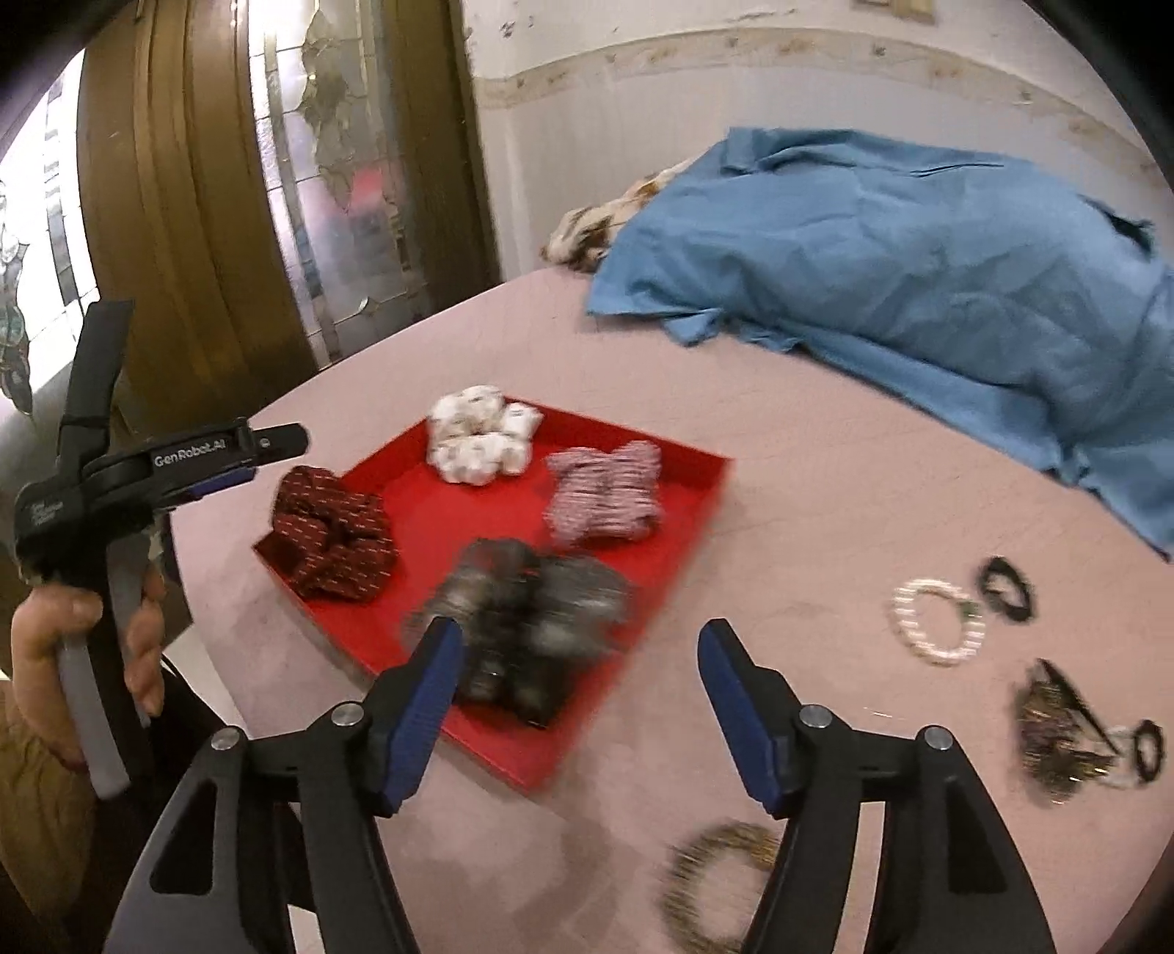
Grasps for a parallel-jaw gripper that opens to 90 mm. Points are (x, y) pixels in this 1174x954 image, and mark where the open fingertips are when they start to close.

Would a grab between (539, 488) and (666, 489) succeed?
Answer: Yes

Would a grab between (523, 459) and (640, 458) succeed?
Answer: No

